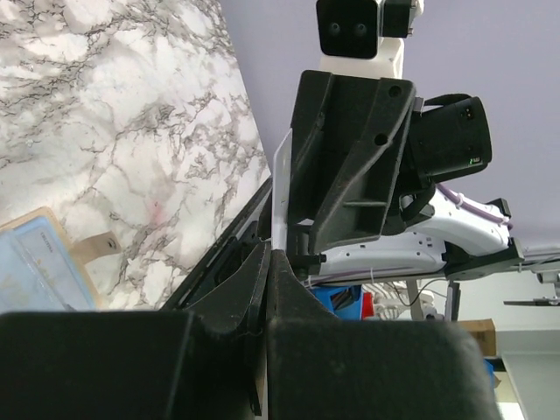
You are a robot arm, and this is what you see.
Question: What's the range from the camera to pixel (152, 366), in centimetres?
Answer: Maybe 3.1cm.

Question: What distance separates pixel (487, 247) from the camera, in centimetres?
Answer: Close to 46.2cm.

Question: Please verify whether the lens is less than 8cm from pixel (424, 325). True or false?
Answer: True

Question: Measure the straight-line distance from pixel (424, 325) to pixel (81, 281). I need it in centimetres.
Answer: 33.7cm

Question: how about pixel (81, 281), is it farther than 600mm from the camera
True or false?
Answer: False

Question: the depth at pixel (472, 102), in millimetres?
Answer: That's 263mm.

